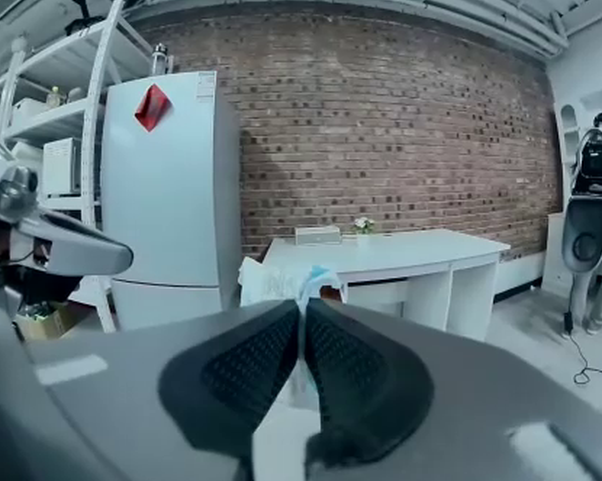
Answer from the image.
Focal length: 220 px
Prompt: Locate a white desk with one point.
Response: 415,249

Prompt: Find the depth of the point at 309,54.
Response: 114.1cm

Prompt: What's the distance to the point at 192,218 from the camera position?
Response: 75.4cm

